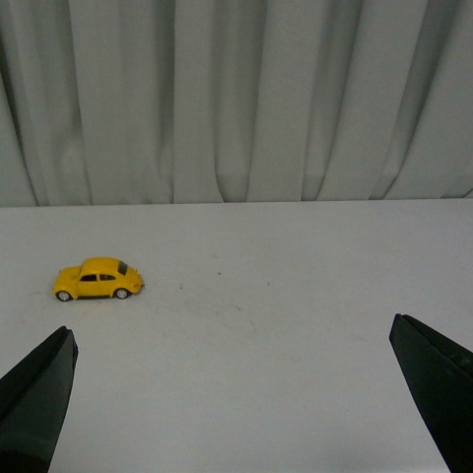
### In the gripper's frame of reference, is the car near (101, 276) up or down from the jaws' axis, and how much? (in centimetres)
It's 21 cm down in the gripper's frame.

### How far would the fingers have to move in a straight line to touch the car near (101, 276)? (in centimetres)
39 cm away.

